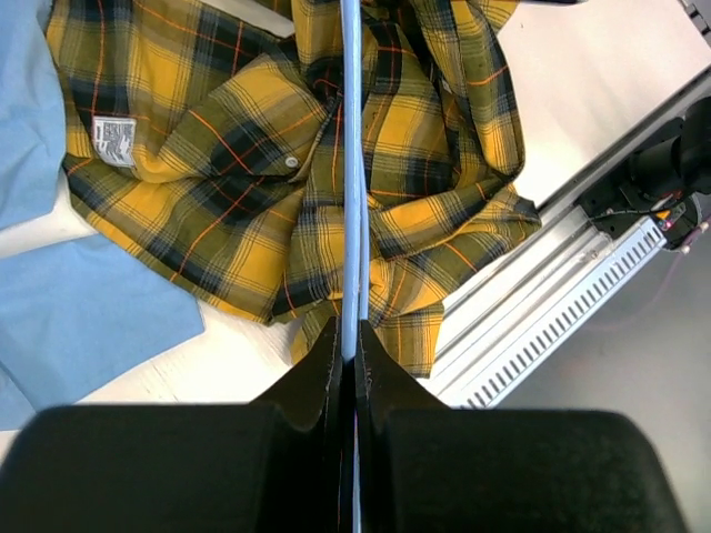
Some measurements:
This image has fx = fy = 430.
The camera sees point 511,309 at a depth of 0.489 meters.
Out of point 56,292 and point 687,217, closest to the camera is point 56,292.
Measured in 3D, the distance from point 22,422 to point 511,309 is 0.469 meters.
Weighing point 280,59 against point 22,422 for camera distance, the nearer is point 22,422.
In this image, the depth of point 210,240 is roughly 0.403 meters.
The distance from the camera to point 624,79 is 0.565 meters.
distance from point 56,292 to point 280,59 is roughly 0.298 meters
